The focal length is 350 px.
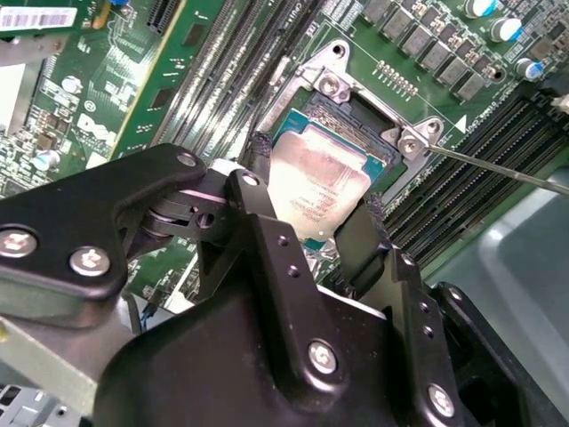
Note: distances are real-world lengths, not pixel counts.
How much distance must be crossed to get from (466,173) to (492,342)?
0.10 meters

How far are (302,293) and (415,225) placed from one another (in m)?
0.13

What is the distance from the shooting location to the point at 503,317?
0.506 ft

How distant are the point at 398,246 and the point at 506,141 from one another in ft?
0.24

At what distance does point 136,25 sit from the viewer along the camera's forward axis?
151 millimetres

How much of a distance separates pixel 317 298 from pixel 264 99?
0.365 ft

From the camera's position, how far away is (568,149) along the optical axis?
0.16 metres

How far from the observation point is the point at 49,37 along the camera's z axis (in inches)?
4.91

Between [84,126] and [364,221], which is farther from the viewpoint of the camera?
[84,126]

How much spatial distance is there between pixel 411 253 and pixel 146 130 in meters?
0.15

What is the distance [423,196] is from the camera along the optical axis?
17.5cm

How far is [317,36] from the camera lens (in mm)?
147

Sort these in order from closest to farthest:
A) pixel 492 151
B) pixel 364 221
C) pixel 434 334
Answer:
1. pixel 434 334
2. pixel 364 221
3. pixel 492 151

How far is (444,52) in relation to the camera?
141 millimetres

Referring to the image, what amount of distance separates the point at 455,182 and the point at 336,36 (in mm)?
90

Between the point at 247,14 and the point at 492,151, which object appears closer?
the point at 247,14

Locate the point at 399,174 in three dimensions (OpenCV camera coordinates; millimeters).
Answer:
(58, -18, 175)

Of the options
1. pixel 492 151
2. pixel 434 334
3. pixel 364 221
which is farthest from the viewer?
pixel 492 151

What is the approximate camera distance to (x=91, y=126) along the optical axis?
17.5cm

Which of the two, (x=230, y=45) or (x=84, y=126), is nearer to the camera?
(x=230, y=45)

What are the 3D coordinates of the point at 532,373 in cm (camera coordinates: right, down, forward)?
(9.4, 6.1, 13.2)

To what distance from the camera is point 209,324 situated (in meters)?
0.06

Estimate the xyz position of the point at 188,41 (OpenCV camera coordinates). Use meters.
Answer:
(-0.037, -0.066, 0.136)
